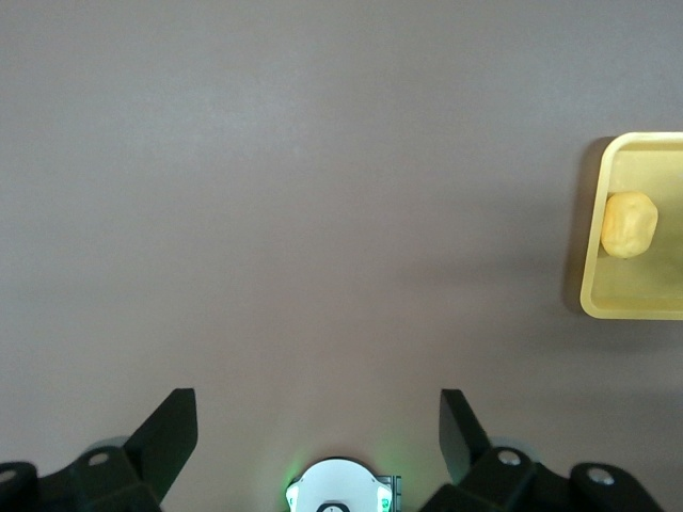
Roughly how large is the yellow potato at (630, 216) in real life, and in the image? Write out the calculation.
Physical size ≈ 8.9 cm
Edges: (624, 257), (635, 192)
Apparent size = sqrt((635 - 624)^2 + (257 - 192)^2) = 66 px
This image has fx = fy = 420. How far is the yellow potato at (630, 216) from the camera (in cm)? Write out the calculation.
Depth = focal length * physical size / apparent size = 420 * 8.9 / 66 = 56.6 cm
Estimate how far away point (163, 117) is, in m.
0.59
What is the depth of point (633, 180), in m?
0.57
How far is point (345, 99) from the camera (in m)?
0.57
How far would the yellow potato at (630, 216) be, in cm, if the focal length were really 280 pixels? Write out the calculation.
Depth = focal length * physical size / apparent size = 280 * 8.9 / 66 = 37.8 cm
